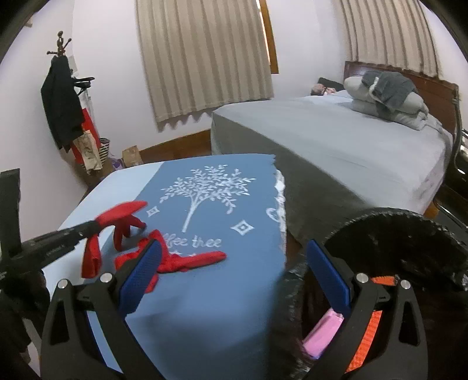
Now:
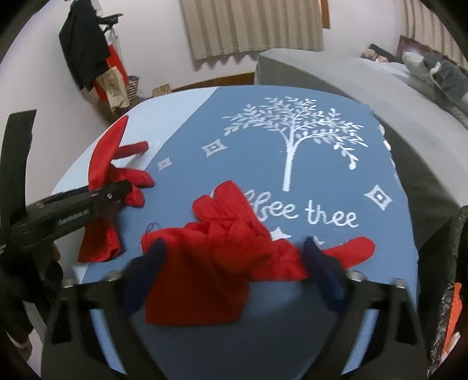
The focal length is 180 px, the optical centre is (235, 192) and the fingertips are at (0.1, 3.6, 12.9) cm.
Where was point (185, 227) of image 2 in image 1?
[130, 252]
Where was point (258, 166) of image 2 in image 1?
[173, 220]
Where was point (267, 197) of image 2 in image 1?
[174, 236]
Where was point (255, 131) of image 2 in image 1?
[177, 198]
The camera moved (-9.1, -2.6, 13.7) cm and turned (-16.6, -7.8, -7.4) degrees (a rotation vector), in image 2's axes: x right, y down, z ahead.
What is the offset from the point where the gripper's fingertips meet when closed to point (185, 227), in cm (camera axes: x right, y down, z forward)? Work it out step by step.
In image 1: (130, 252)
Lens distortion: too large to triangulate
Depth ≈ 13.6 cm
Right of the camera ≈ -4.0 cm
Down from the camera ≈ 2.8 cm
From the fingertips = (right, down, depth) - fingertips = (-4.0, 2.8, 13.6) - (0.1, 3.6, 12.9) = (-4.1, -0.8, 0.7) cm
Between the fingers? maybe
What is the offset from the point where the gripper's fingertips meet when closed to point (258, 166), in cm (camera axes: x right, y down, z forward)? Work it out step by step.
In image 1: (173, 220)
Lens distortion: too large to triangulate
Depth ≈ 18.0 cm
Right of the camera = (x - centre x) · depth / focal length = (258 - 235) · 18.0 / 180 = 2.3 cm
Down from the camera = (y - centre y) · depth / focal length = (166 - 192) · 18.0 / 180 = -2.6 cm
From the fingertips = (right, down, depth) - fingertips = (2.3, -2.6, 18.0) - (0.1, 3.6, 12.9) = (2.2, -6.2, 5.1) cm
Between the fingers? no
